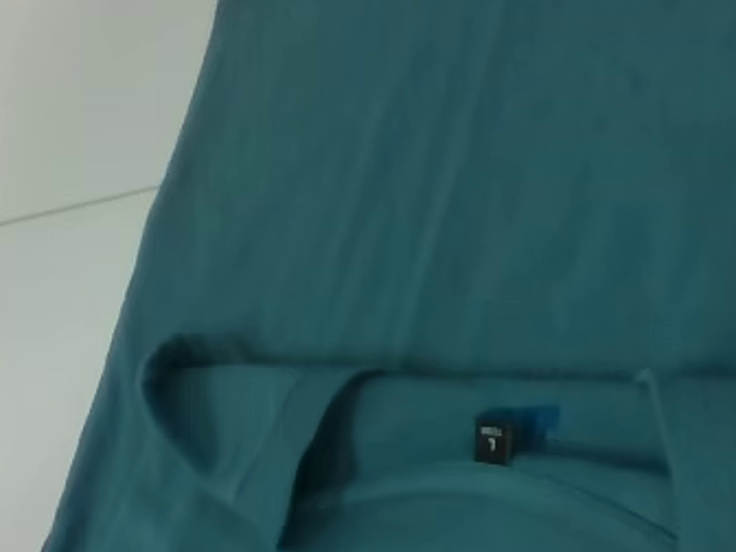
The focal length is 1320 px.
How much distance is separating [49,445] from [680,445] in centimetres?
32.9

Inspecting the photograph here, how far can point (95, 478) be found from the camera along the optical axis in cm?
54.7

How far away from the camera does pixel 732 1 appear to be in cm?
42.7

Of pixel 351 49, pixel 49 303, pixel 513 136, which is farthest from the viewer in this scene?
pixel 49 303

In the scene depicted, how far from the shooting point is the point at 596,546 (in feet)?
1.230

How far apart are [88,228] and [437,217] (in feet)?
0.787

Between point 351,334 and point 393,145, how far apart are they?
7.9 centimetres

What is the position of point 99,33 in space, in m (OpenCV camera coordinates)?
(-0.147, -0.132, 0.738)

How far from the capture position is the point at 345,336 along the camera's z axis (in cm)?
48.7

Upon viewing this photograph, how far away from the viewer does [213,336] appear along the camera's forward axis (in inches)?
21.33

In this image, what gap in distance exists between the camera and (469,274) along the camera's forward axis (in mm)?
457

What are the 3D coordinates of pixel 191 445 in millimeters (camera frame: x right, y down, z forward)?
(-69, 66, 513)

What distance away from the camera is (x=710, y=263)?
1.275 ft

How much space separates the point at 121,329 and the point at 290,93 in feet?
0.418

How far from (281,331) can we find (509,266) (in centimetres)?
10.8

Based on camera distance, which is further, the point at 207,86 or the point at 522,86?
the point at 207,86

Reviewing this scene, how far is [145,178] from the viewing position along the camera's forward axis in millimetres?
640

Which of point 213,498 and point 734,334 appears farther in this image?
point 213,498

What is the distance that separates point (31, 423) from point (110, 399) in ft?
0.251

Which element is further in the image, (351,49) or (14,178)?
(14,178)

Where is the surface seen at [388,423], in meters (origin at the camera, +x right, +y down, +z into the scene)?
(0.007, 0.051, 0.454)

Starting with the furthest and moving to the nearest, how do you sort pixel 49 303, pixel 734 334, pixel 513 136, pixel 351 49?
pixel 49 303 > pixel 351 49 > pixel 513 136 > pixel 734 334

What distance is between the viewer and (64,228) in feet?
2.215
